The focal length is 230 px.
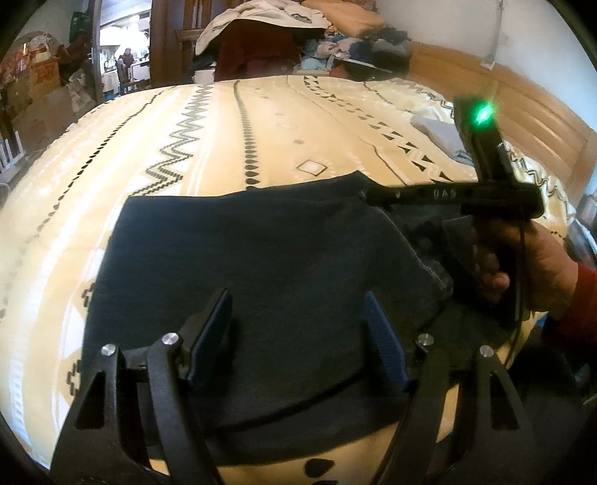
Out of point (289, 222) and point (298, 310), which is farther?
point (289, 222)

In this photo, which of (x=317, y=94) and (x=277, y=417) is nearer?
(x=277, y=417)

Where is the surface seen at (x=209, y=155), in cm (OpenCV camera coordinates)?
(-13.4, -13.3, 32.2)

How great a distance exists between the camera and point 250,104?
1.857 ft

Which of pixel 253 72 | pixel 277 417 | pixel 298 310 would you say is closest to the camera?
pixel 277 417

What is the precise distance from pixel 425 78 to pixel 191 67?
1687mm

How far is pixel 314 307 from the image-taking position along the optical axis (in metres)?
0.147

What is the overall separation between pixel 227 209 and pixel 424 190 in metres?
0.167

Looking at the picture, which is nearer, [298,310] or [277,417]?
[277,417]

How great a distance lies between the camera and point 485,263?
0.146 metres

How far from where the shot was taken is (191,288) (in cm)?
14.5

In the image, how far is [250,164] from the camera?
0.315 metres

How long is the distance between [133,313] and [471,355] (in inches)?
7.45

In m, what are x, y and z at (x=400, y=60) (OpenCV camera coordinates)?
(0.740, -1.280, 1.116)

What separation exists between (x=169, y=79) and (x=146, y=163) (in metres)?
1.835

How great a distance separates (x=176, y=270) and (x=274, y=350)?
0.298ft

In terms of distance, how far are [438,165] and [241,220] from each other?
492 mm

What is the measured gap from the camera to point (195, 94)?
637mm

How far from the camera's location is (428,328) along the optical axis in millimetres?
146

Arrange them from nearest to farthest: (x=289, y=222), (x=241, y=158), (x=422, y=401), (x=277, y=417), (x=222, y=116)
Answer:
(x=422, y=401) → (x=277, y=417) → (x=289, y=222) → (x=241, y=158) → (x=222, y=116)

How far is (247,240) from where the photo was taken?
0.589ft

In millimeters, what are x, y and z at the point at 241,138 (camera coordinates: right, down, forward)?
(-98, -186, 378)

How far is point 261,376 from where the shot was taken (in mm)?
114
